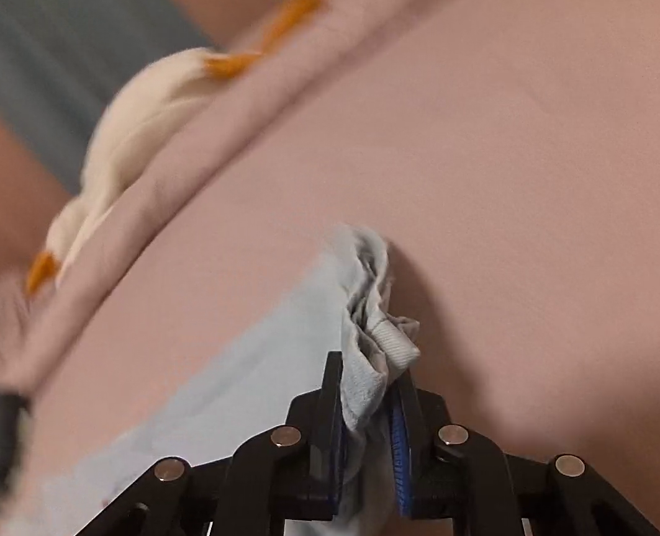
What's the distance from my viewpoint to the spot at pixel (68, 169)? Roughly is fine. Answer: Depth: 1135 mm.
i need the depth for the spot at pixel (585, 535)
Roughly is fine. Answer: Around 42 mm.
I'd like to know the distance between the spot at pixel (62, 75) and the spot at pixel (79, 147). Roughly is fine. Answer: I'd say 279 mm.
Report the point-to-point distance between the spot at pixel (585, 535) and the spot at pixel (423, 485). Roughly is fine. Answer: Around 34 mm, point to point.
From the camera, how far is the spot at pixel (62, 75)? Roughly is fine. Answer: 969 mm or so.
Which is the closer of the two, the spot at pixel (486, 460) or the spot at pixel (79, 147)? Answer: Closer: the spot at pixel (486, 460)
